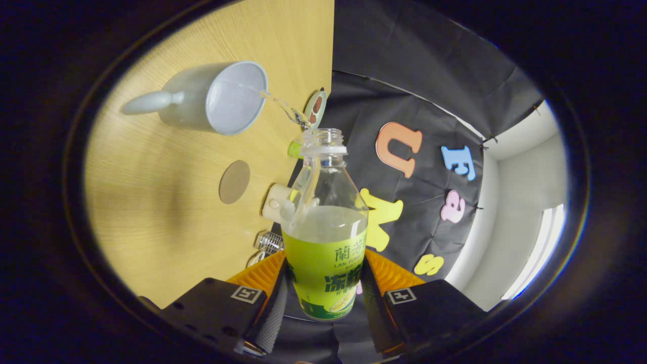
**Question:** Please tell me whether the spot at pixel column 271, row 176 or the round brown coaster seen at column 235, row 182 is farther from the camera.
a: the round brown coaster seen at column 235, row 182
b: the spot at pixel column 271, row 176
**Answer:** b

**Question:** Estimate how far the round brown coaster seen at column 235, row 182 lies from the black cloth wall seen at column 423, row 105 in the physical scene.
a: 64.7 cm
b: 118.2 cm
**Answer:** b

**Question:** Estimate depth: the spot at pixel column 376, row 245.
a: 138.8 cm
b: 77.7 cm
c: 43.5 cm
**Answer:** b

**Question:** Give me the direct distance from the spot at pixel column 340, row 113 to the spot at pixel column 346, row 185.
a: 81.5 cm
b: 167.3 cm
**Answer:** a

